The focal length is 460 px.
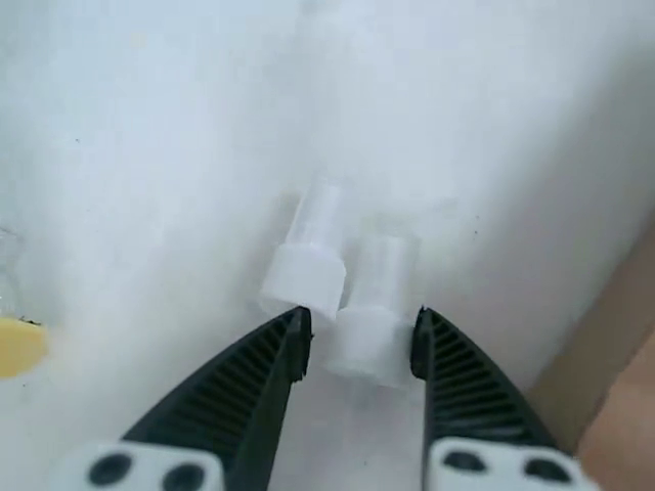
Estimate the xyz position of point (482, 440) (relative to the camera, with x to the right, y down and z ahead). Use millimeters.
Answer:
(28, 35, 82)

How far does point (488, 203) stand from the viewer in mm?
168

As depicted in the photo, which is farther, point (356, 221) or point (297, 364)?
point (356, 221)

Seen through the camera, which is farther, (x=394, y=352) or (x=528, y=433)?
(x=394, y=352)

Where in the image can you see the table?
[155,153]

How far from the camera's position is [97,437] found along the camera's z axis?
0.534 ft

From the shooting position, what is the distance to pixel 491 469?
74mm

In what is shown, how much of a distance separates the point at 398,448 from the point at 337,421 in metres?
0.021

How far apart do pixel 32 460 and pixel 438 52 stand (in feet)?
0.700

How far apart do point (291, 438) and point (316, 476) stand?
1.4cm

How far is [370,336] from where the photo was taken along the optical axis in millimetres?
140

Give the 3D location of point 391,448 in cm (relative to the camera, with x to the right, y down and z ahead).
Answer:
(2.2, 6.6, 15.0)

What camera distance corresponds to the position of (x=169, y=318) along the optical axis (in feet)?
0.562

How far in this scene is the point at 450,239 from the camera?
166mm

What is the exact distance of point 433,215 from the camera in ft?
0.553

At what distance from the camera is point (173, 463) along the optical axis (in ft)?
0.243

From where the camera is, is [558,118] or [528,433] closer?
[528,433]

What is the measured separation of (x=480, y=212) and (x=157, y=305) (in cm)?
12.3
